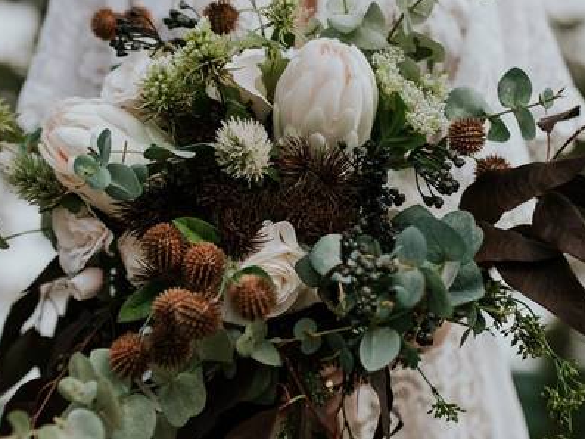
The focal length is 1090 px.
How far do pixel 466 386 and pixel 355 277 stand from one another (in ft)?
1.89

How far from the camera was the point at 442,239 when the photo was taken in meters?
0.98

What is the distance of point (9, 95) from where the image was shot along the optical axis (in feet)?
18.9

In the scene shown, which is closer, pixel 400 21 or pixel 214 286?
pixel 214 286

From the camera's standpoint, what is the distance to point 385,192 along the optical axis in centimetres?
106

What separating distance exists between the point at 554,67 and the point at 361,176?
622mm

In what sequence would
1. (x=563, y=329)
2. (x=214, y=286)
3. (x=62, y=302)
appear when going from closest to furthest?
(x=214, y=286) < (x=62, y=302) < (x=563, y=329)

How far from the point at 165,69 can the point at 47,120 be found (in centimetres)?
13

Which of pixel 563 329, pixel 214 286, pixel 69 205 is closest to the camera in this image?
pixel 214 286

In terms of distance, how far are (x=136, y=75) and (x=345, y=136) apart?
0.24 meters

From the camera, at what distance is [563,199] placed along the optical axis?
1065 mm

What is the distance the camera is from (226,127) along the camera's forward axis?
3.37ft

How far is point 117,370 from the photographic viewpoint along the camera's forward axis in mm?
946

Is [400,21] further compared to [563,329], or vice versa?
[563,329]

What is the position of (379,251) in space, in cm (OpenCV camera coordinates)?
(8, 3, 97)

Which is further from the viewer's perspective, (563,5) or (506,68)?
(563,5)

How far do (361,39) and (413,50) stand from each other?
0.30ft

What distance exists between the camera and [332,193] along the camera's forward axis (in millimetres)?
1053

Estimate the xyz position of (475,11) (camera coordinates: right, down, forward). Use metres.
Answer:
(0.25, -0.28, 1.48)

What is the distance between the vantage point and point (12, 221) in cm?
562

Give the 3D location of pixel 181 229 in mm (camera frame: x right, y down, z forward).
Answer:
(-101, 9, 993)

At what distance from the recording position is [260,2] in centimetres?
152

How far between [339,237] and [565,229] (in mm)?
231
